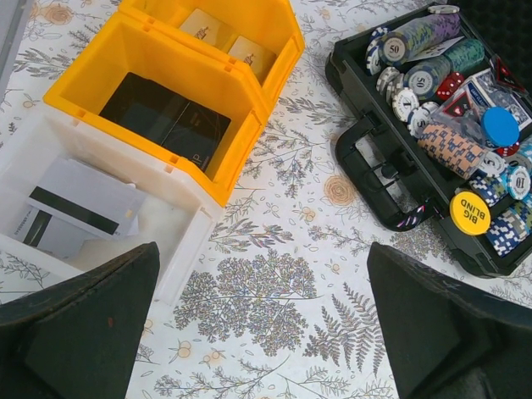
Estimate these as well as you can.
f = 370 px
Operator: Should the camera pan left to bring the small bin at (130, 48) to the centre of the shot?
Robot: yes
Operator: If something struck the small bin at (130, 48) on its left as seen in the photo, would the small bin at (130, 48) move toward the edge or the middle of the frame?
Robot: the middle
